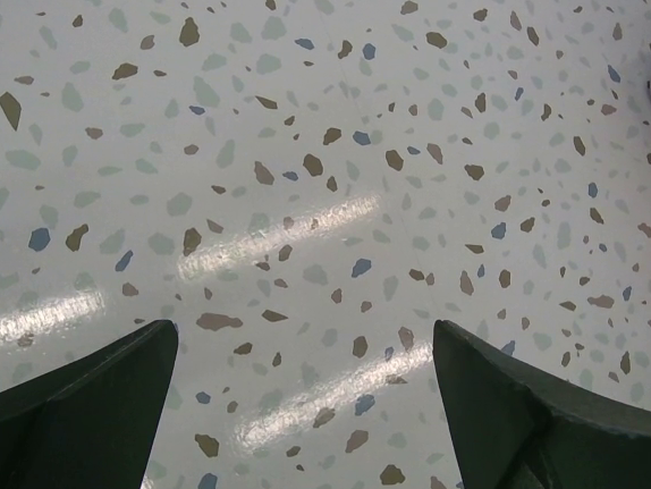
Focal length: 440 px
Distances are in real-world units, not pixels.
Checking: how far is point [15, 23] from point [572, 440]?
The distance is about 39.5 cm.
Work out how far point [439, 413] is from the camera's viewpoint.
That's 34.2 cm.
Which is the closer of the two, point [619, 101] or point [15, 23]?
Closer: point [15, 23]
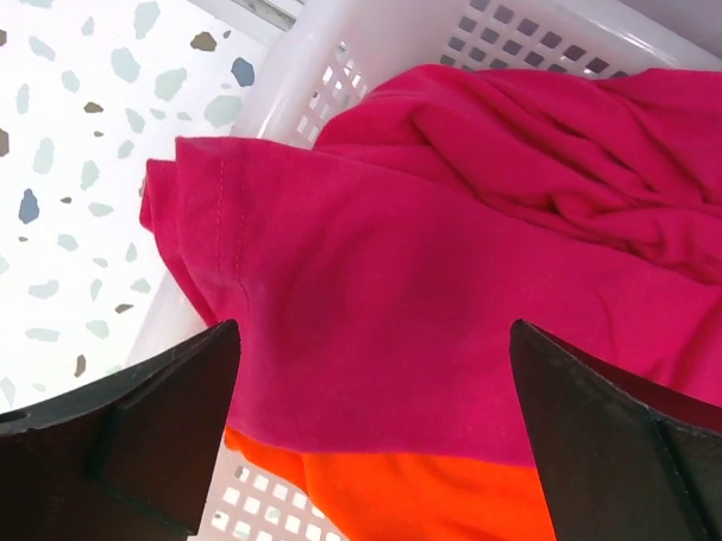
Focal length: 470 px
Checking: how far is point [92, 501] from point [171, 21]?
The distance is about 26.4 cm.
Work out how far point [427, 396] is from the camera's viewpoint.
That's 18.8 cm.
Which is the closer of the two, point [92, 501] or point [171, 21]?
Closer: point [92, 501]
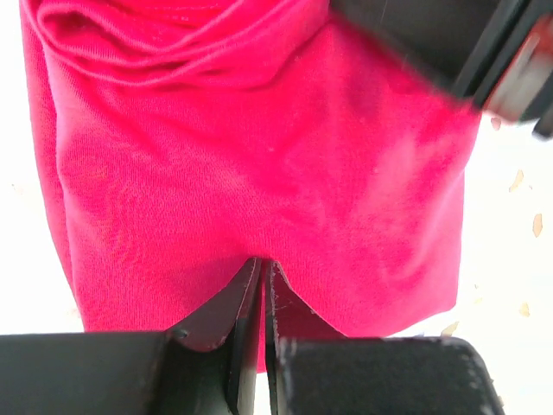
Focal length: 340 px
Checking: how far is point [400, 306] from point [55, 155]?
The distance is about 17.9 cm.
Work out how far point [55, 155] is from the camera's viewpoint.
That's 12.5 cm.
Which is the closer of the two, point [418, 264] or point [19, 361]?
Closer: point [19, 361]
